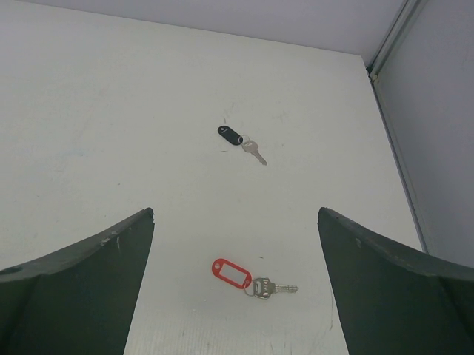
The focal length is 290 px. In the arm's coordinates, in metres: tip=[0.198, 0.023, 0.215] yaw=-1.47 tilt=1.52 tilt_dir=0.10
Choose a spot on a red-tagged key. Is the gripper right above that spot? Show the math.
Red-tagged key: at (226, 270)
Going straight down, the gripper lands at: (214, 308)
Error right in the picture ≈ 0.011 m
Error up in the picture ≈ 0.041 m
Picture right, in the arm's axes = (cos(yaw), sin(yaw)) = (cos(-1.47), sin(-1.47)) = (0.101, -0.995)
Picture up, in the arm's axes = (-sin(yaw), cos(yaw)) = (0.995, 0.101)
Move = error right × picture right + error up × picture up = 0.011 × (0.101, -0.995) + 0.041 × (0.995, 0.101) = (0.042, -0.007) m
Target = tip + move = (0.198, 0.023) + (0.042, -0.007) = (0.240, 0.016) m
Length of the move = √(0.042² + (-0.007)²) = 0.043 m
Lined up (within 0.02 m)? 0.043 ≥ 0.02, so no
